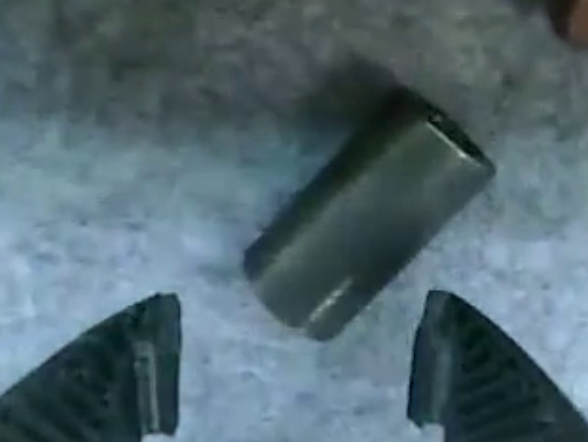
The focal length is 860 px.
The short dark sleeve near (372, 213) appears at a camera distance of 145 millimetres.
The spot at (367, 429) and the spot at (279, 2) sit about 81 millimetres from each other.
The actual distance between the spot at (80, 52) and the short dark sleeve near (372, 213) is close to 62 millimetres.
